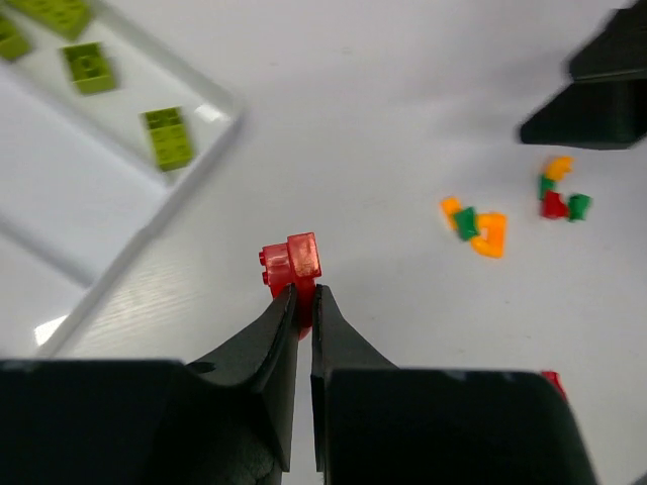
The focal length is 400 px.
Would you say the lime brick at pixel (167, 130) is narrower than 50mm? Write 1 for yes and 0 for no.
1
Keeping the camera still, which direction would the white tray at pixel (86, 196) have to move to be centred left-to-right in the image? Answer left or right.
right
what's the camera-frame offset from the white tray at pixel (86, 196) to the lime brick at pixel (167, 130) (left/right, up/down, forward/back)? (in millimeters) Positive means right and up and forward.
[63, 57, 10]
